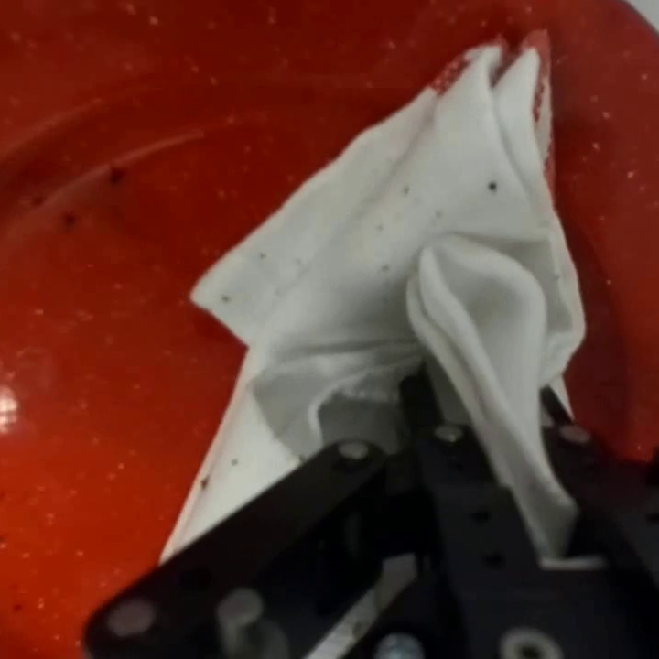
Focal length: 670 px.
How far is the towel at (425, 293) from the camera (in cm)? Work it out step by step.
True span ≈ 8.9 cm
Endpoints: (192, 293), (578, 293)
Span in the image = 578 - 192 = 386 px
Depth = focal length * true span / span in the image = 670 * 8.9 / 386 = 15.4 cm
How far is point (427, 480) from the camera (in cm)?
11.3
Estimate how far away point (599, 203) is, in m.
0.17
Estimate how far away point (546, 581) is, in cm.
8.5
